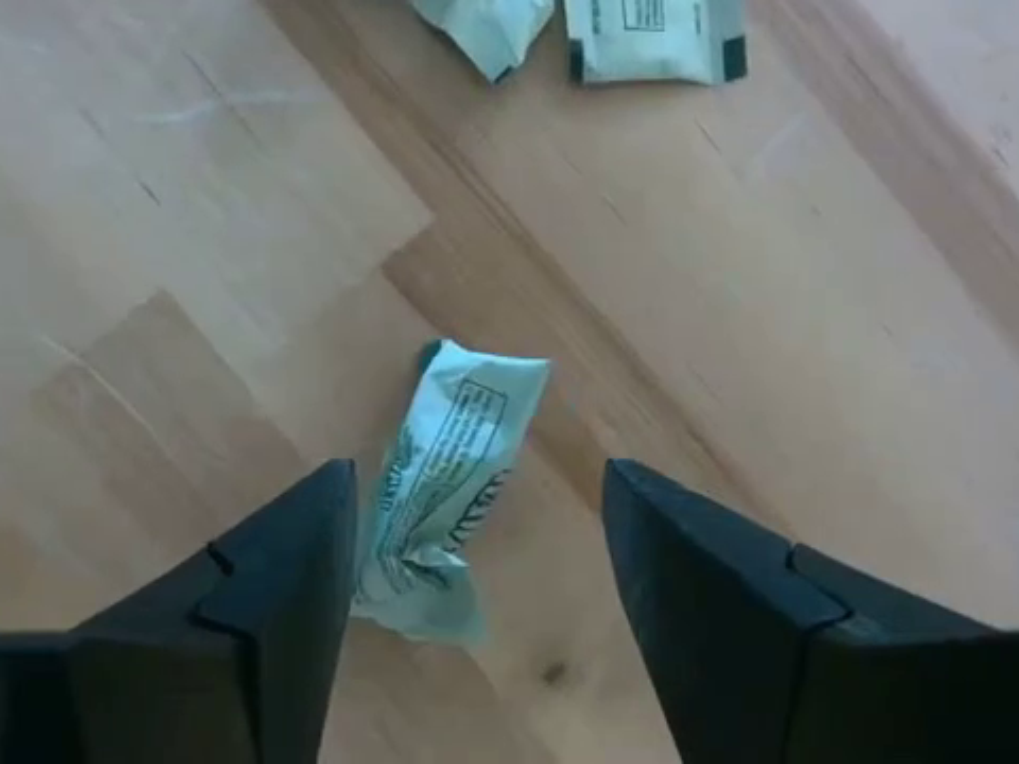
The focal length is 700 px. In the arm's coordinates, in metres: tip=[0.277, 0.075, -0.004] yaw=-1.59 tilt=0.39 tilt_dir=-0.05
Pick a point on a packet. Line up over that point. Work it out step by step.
Packet: pixel (474, 402)
Spot straight below the gripper: (498, 499)
Gap right in the image ~ -0.004 m
Gap up in the image ~ 0.015 m
Image right, in the arm's axes = (cos(yaw), sin(yaw)) = (cos(-1.59), sin(-1.59)) = (-0.019, -1.000)
Image up, in the arm's axes = (-sin(yaw), cos(yaw)) = (1.000, -0.019)
Move = gap right * image right + gap up * image up = -0.004 * (-0.019, -1.000) + 0.015 * (1.000, -0.019) = (0.015, 0.004) m
Target = tip + move = (0.277, 0.075) + (0.015, 0.004) = (0.292, 0.079) m
Distance to move = sqrt(0.015**2 + 0.004**2) = 0.016 m
Lined up to begin with (within 0.02 m)? 0.016 < 0.02, so yes
